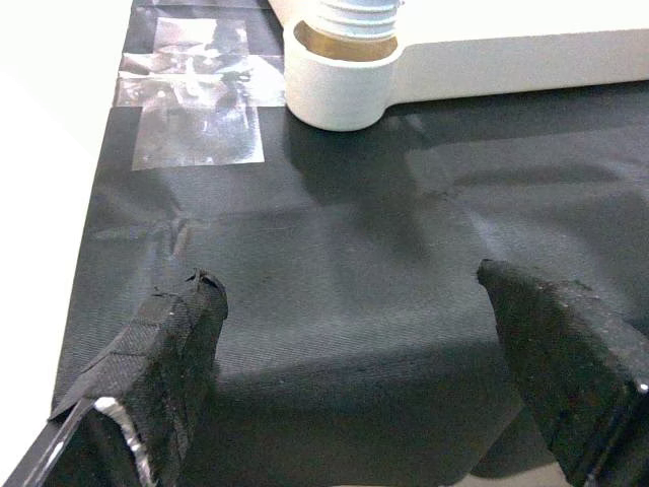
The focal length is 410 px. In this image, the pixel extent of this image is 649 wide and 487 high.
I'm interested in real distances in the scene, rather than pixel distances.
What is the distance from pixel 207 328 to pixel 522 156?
0.606 ft

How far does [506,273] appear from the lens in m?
0.095

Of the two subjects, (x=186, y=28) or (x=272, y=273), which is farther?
(x=186, y=28)

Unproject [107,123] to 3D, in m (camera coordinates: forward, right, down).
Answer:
(0.201, -0.108, -0.059)

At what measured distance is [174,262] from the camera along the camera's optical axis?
0.145 metres

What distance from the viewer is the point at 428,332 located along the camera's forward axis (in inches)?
5.55

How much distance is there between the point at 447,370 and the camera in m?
0.139

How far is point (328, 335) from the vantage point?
0.448ft

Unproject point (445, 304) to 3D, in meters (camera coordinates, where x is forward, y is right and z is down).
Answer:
(0.147, 0.042, 0.022)

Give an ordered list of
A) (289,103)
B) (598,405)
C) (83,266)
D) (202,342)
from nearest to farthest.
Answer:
(598,405) → (202,342) → (83,266) → (289,103)

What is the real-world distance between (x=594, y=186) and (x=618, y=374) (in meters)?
0.171

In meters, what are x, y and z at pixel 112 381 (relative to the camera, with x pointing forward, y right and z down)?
(0.062, -0.032, 0.021)

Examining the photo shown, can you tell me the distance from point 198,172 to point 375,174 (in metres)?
0.079

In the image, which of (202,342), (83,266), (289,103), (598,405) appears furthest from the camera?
(289,103)

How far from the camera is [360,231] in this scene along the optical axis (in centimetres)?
16.6

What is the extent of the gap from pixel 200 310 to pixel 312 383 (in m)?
0.059

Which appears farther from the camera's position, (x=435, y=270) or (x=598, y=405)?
(x=435, y=270)

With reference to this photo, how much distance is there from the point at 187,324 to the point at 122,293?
0.067m

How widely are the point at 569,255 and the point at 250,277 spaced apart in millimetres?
126

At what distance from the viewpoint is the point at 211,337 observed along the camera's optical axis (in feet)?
0.306

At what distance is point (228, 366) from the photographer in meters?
0.123

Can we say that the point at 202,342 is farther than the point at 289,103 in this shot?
No

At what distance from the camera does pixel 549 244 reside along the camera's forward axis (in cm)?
16.9
